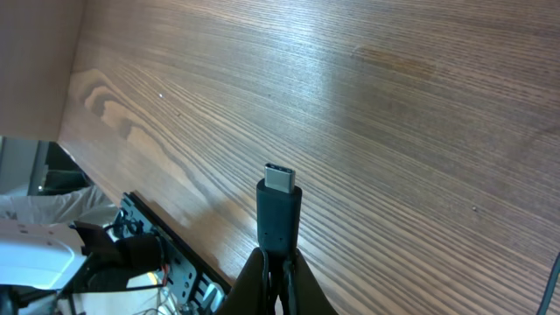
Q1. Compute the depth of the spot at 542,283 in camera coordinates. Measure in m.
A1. 0.229 metres

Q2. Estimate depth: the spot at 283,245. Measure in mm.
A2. 86 millimetres

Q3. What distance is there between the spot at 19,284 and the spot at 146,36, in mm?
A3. 451 millimetres

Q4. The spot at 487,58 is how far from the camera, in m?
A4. 0.253 metres

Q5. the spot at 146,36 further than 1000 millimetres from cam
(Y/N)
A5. N

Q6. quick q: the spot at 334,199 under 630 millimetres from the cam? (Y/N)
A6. Y

